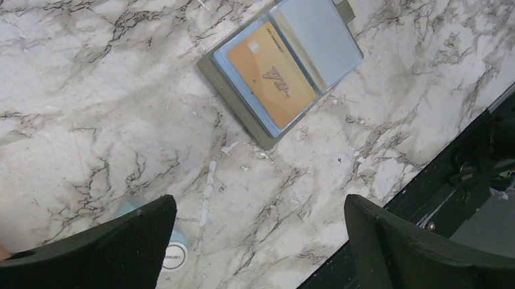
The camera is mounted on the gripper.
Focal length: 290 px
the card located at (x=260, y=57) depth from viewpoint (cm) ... 26.5
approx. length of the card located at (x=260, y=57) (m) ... 0.084
